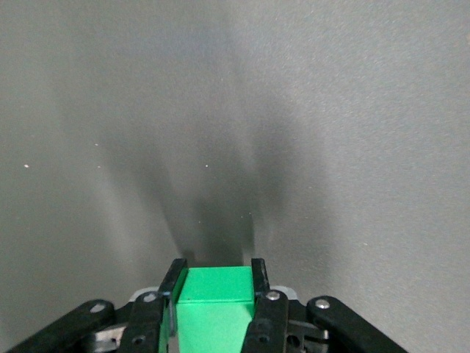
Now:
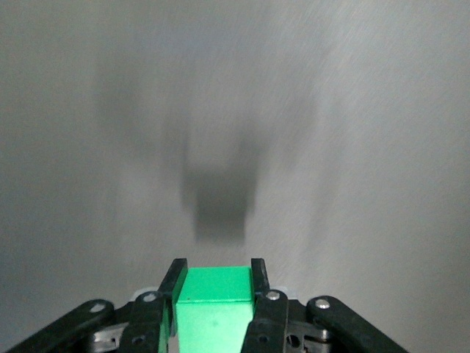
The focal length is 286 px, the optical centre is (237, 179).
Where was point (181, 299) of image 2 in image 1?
moved
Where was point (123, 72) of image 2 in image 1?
out of view
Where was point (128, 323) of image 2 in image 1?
on the gripper
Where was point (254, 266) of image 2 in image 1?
on the gripper
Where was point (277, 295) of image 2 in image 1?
on the gripper
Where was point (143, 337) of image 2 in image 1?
on the gripper
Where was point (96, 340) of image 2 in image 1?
on the gripper
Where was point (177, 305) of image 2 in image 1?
moved
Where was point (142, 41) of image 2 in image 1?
out of view
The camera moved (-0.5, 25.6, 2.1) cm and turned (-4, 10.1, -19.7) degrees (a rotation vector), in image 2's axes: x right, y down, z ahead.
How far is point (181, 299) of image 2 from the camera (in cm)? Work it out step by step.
In image 1: it moved, so can't triangulate
Estimated depth ≈ 12.7 cm
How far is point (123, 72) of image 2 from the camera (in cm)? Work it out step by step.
In image 1: out of view, so can't triangulate
Estimated depth ≈ 18.8 cm
